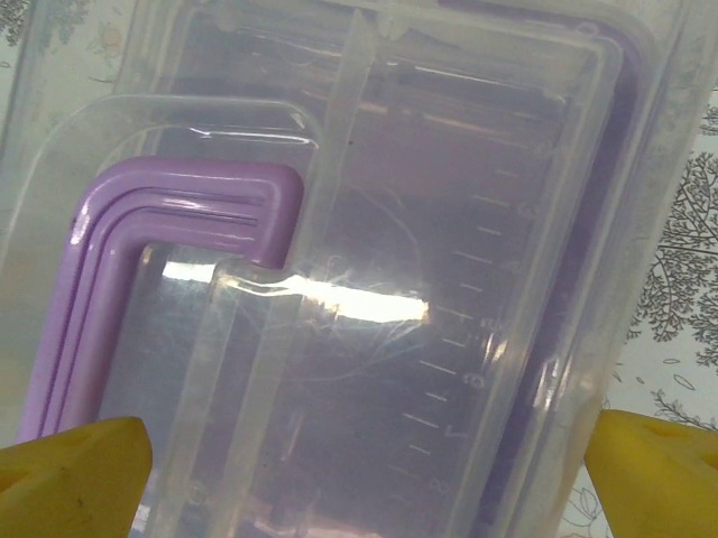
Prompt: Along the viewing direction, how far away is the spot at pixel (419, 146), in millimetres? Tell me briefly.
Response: The distance between the lens and the spot at pixel (419, 146) is 193 millimetres.

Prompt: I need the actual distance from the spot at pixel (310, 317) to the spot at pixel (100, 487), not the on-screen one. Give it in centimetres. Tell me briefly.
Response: The spot at pixel (310, 317) and the spot at pixel (100, 487) are 12.1 centimetres apart.

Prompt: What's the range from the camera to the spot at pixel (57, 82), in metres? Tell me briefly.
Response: Along the camera's viewing axis, the spot at pixel (57, 82) is 0.246 metres out.

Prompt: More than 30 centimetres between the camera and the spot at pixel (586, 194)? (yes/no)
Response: No

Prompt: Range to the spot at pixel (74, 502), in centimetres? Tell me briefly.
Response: The estimated depth of the spot at pixel (74, 502) from the camera is 7.1 centimetres.

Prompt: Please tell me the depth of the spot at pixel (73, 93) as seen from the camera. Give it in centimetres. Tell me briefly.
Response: The spot at pixel (73, 93) sits 24.4 centimetres from the camera.

